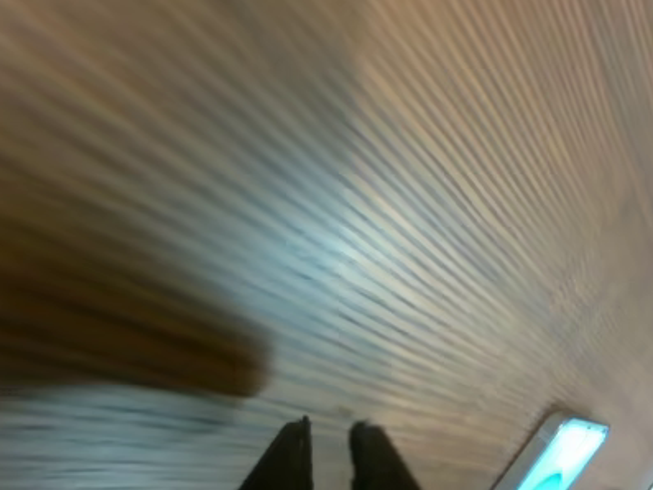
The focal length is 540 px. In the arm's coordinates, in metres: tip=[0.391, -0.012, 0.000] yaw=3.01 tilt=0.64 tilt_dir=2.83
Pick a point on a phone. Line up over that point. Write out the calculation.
Phone: pixel (530, 489)
Going straight down, the gripper lands at: (289, 397)
Offset right in the image ≈ 0.107 m
Offset up in the image ≈ -0.117 m
Image right, in the arm's axes = (cos(yaw), sin(yaw)) = (cos(3.01), sin(3.01)) = (-0.991, 0.131)
Image up, in the arm's axes = (-sin(yaw), cos(yaw)) = (-0.131, -0.991)
Move = offset right · image right + offset up · image up = 0.107 · (-0.991, 0.131) + (-0.117) · (-0.131, -0.991) = (-0.091, 0.130) m
Target = tip + move = (0.391, -0.012) + (-0.091, 0.130) = (0.300, 0.118) m
Distance to move = √((-0.091)² + 0.130²) = 0.159 m
Lined up before moving (within 0.02 m)? 0.159 ≥ 0.02, so no
